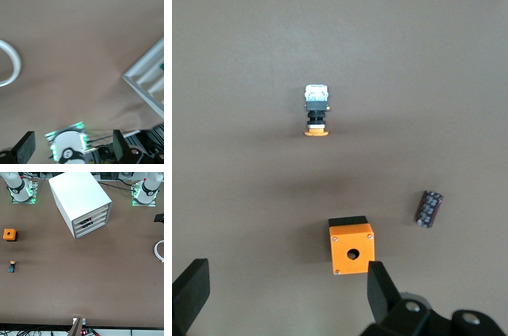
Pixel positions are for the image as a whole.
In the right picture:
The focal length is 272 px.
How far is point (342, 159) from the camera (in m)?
0.478
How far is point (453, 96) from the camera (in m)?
0.448
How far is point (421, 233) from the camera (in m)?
0.521
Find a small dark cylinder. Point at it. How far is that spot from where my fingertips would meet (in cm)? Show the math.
Where the fingertips would meet: at (291, 267), depth: about 16.4 cm
Small dark cylinder: at (428, 208), depth: about 48.1 cm
Forward = object depth - fingertip depth = 48.1 - 16.4 = 31.7 cm
Right of the fingertips: about 22.4 cm
Down from the fingertips: about 1.1 cm
Straight-line distance = sqrt(forward^2 + right^2 + down^2) = sqrt(31.7^2 + 22.4^2 + 1.1^2) = 38.8 cm
